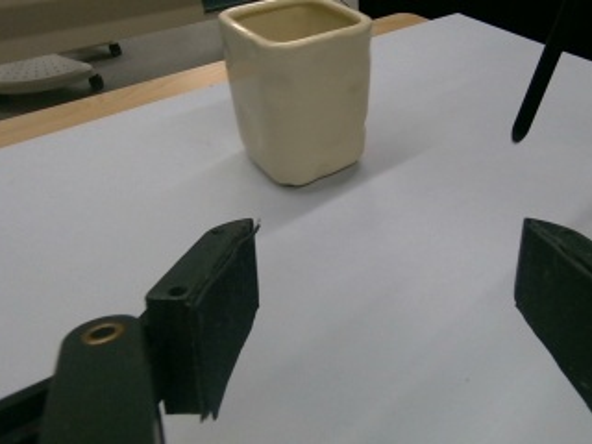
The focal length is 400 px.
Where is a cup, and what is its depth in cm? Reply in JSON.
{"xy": [298, 110], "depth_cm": 25.1}
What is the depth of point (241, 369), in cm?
20.1
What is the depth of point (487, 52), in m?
0.491
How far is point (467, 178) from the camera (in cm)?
31.4
